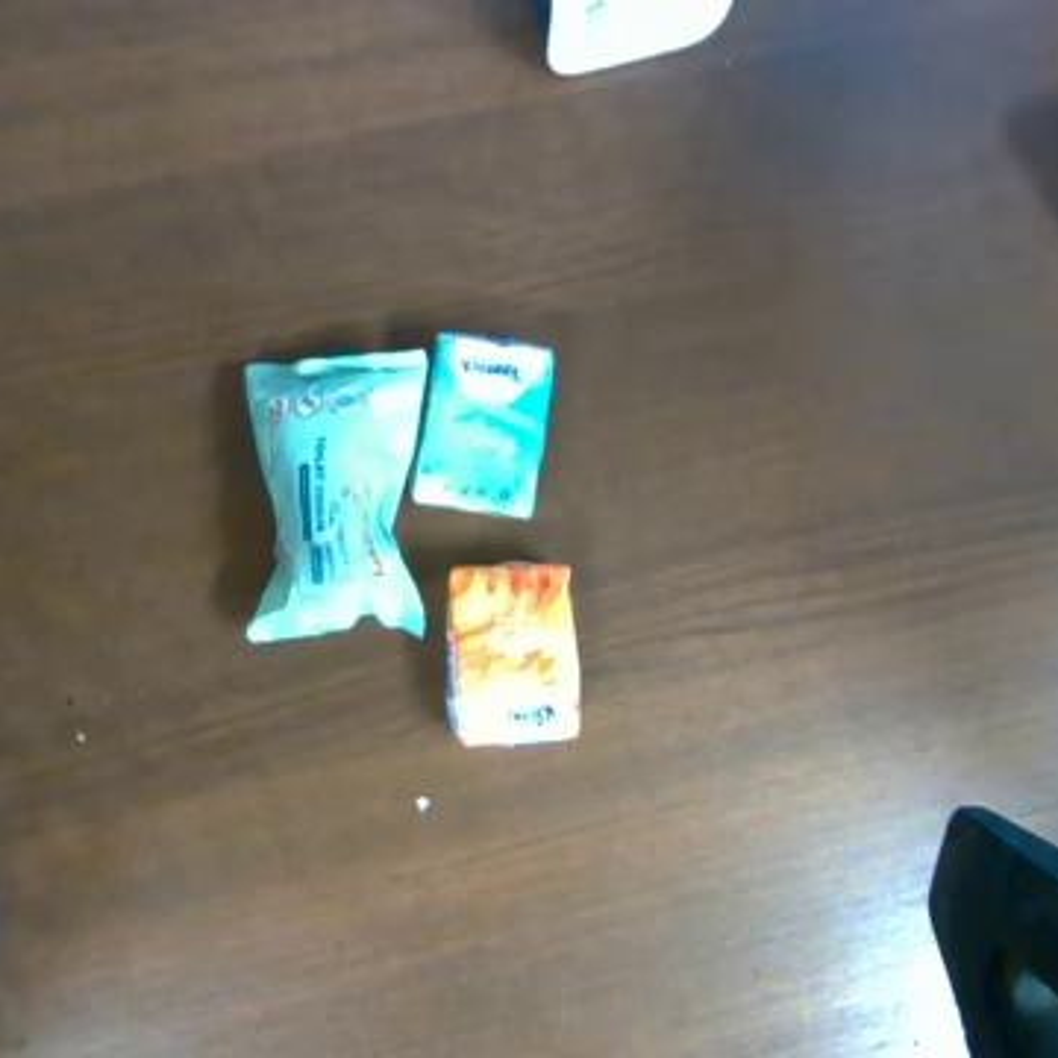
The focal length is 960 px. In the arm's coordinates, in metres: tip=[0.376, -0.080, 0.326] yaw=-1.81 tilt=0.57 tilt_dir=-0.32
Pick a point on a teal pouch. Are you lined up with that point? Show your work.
Teal pouch: at (489, 398)
Where the gripper would land: (426, 688)
Gap right in the image ≈ 0.024 m
Gap up in the image ≈ 0.125 m
Image right, in the arm's axes = (cos(yaw), sin(yaw)) = (cos(-1.81), sin(-1.81)) = (-0.237, -0.972)
Image up, in the arm's axes = (-sin(yaw), cos(yaw)) = (0.972, -0.237)
Move = gap right × image right + gap up × image up = 0.024 × (-0.237, -0.972) + 0.125 × (0.972, -0.237) = (0.116, -0.053) m
Target = tip + move = (0.376, -0.080) + (0.116, -0.053) = (0.492, -0.133) m
Distance to move = √(0.116² + (-0.053)²) = 0.128 m
Lined up (within 0.02 m)? 0.128 ≥ 0.02, so no
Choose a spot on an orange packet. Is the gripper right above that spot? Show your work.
Orange packet: at (509, 601)
Where the gripper would land: (426, 688)
Gap right in the image ≈ 0.035 m
Gap up in the image ≈ 0.038 m
Image right, in the arm's axes = (cos(yaw), sin(yaw)) = (cos(-1.81), sin(-1.81)) = (-0.237, -0.972)
Image up, in the arm's axes = (-sin(yaw), cos(yaw)) = (0.972, -0.237)
Move = gap right × image right + gap up × image up = 0.035 × (-0.237, -0.972) + 0.038 × (0.972, -0.237) = (0.029, -0.043) m
Target = tip + move = (0.376, -0.080) + (0.029, -0.043) = (0.405, -0.123) m
Distance to move = √(0.029² + (-0.043)²) = 0.052 m
Lined up (within 0.02 m)? 0.052 ≥ 0.02, so no
